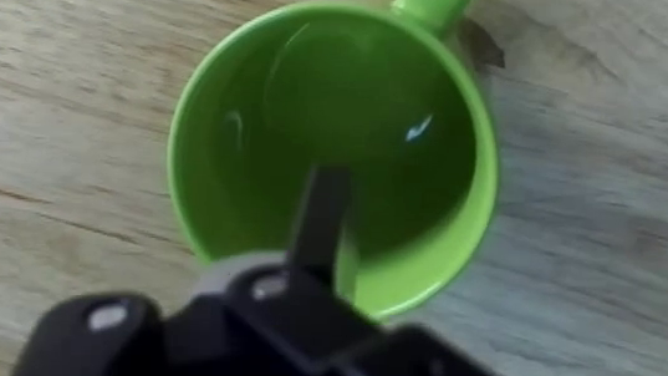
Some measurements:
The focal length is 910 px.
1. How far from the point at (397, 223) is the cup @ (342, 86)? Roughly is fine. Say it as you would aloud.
Five centimetres.
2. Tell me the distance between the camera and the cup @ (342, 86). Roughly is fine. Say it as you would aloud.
Thirty-two centimetres.
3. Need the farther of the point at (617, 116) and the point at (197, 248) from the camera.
The point at (617, 116).
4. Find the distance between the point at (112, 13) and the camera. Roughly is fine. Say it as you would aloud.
Thirty-three centimetres.
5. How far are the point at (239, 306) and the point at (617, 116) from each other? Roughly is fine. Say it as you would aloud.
Twenty-three centimetres.
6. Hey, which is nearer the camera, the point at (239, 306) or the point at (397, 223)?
The point at (239, 306).
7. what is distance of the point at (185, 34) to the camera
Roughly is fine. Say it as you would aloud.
Thirty-three centimetres.
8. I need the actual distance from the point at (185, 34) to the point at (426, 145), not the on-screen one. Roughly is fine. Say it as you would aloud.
Nine centimetres.
